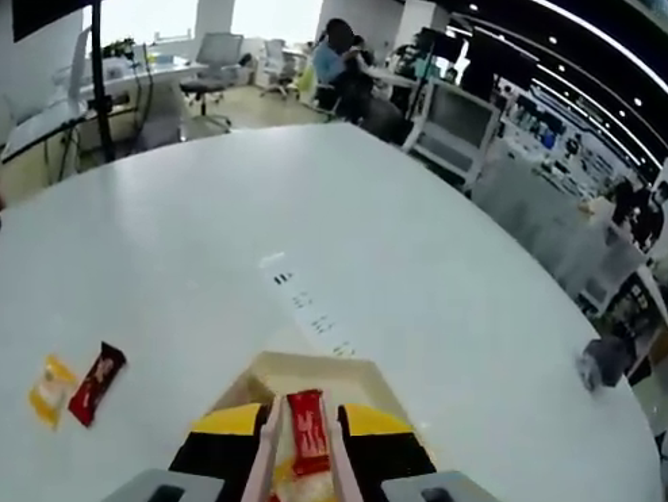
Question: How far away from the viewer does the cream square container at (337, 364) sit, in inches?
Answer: 10.7 in

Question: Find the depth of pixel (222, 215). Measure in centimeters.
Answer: 43.4 cm

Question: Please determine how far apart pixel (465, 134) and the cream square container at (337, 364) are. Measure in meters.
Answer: 1.623 m

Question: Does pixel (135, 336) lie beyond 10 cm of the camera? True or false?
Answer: true

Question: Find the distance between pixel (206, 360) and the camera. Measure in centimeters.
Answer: 26.4 cm

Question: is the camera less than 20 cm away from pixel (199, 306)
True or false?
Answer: false

